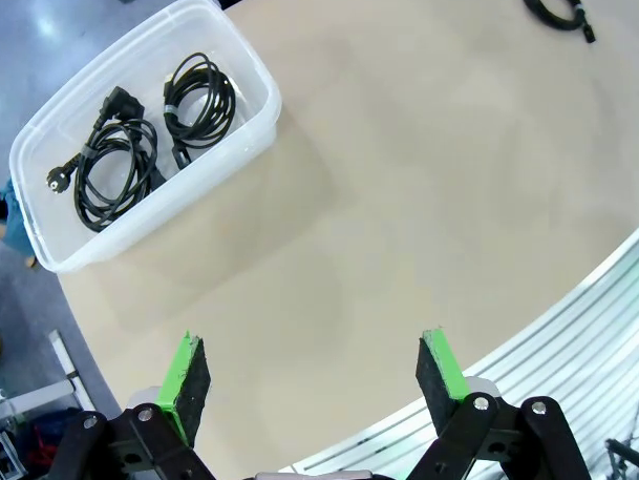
[INFO] depth at the spot at (367,33): 47.1 cm.
[INFO] depth at the spot at (348,193): 45.3 cm.
[INFO] depth at the spot at (216,304): 45.2 cm.
